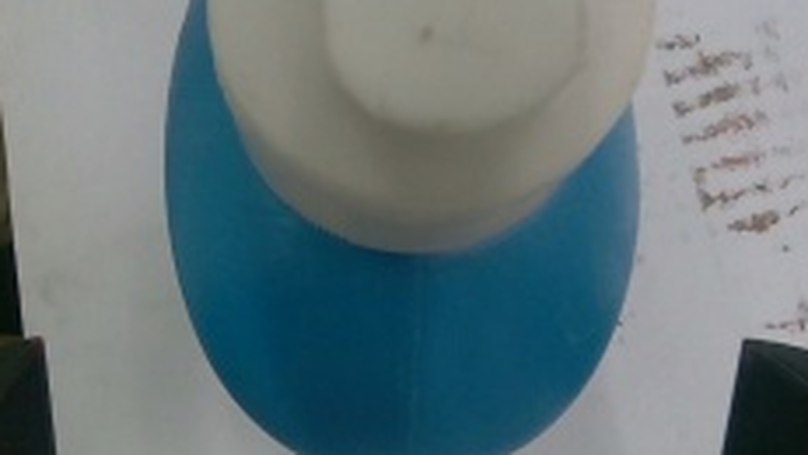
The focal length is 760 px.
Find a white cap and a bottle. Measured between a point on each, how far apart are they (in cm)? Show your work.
White cap: pixel (431, 33), depth ≈ 4.3 cm
Bottle: pixel (404, 166), depth ≈ 4.9 cm
Gap in the image plane ≈ 0.6 cm
Depth gap = 4.9 - 4.3 = 0.6 cm
Straight-line distance = √(gap in the image plane² + depth gap²) = √(0.6² + 0.6²) = 0.8 cm
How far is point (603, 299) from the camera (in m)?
0.076
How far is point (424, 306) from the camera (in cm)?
6.9
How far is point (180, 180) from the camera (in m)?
0.079
